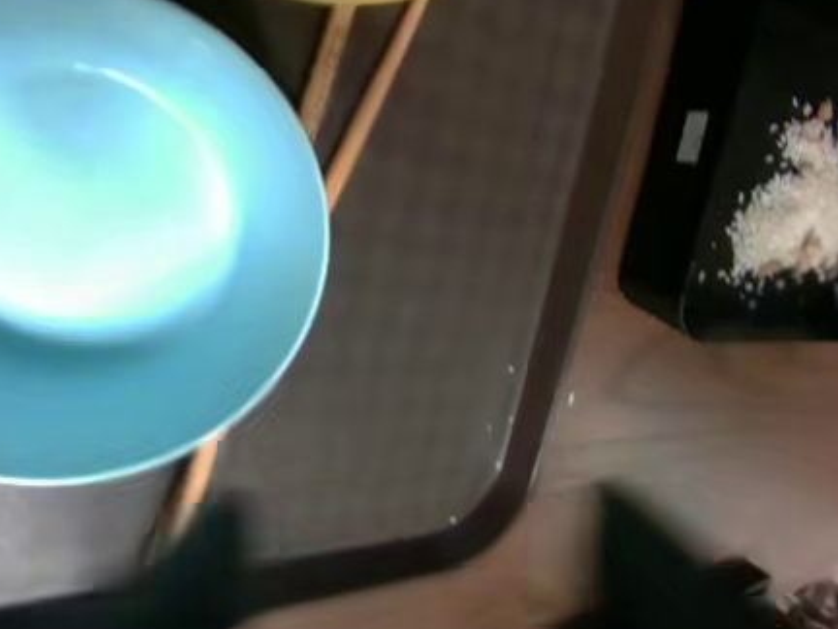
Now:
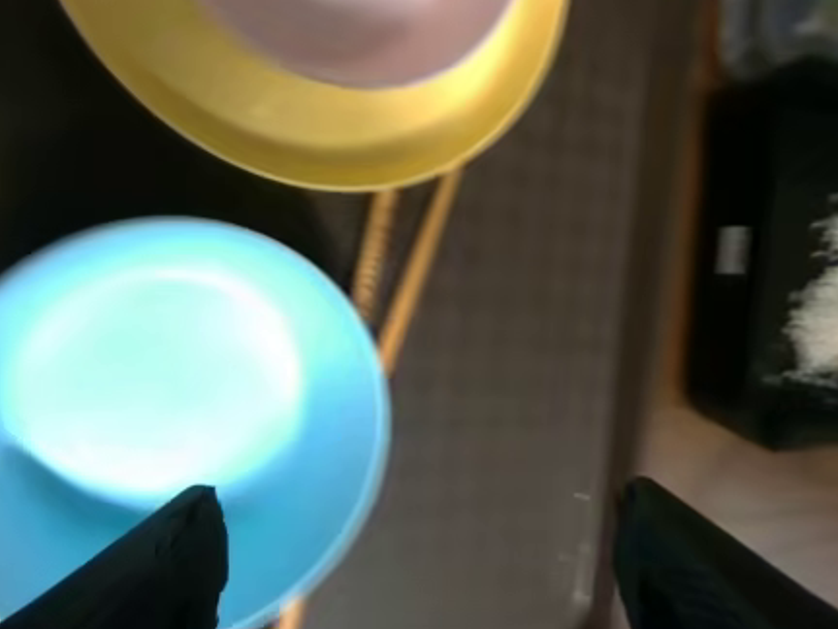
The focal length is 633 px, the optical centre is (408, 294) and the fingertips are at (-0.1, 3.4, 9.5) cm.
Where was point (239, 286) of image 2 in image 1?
[168, 94]
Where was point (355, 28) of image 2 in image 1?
out of view
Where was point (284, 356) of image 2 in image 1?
[216, 186]
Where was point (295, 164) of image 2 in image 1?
out of view
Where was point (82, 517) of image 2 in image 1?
out of view
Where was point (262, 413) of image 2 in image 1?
[185, 248]
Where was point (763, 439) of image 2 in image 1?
[685, 328]
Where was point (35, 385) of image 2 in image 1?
out of view
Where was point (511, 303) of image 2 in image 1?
[466, 162]
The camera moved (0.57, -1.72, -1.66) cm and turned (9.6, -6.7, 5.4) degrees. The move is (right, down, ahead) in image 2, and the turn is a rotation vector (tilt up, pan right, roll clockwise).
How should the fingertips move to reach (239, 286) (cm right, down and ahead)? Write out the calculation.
In image 1: (168, 94)
Lens distortion: small
Corrected for the turn = (168, 94) rotated by (-9.6, 6.7, -5.4) degrees = (244, 229)
Disparity in y = 229 - 286 = -57 px
Pixels from centre = 229 - 294 = -65 px
Depth = (focal length * move down - pixels from centre * move ahead) / disparity = (633 * (-1.72) - (-65) * (-1.66)) / (-57) = (-1088.76 - 107.9) / (-57) = -1196.66 / (-57) = 21.0 cm
Right of the camera = (x - centre x) * depth / focal length = (239 - 408) * 21.0 / 633 = -5.6 cm
Down from the camera = (y - centre y) * depth / focal length = (286 - 294) * 21.0 / 633 = -0.3 cm
From the fingertips = (right, down, depth) - fingertips = (-5.6, -0.3, 21.0) - (-0.1, 3.4, 9.5) = (-5.5, -3.7, 11.5) cm
Between the fingers? no
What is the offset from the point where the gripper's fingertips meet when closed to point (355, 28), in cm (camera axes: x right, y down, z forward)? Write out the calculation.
In image 1: out of view, so can't triangulate
Estimated depth: about 21.9 cm
Right of the camera = (x - centre x) * depth / focal length = (355 - 408) * 21.9 / 633 = -1.8 cm
Down from the camera = (y - centre y) * depth / focal length = (28 - 294) * 21.9 / 633 = -9.2 cm
From the fingertips = (right, down, depth) - fingertips = (-1.8, -9.2, 21.9) - (-0.1, 3.4, 9.5) = (-1.7, -12.6, 12.4) cm
Between the fingers? no
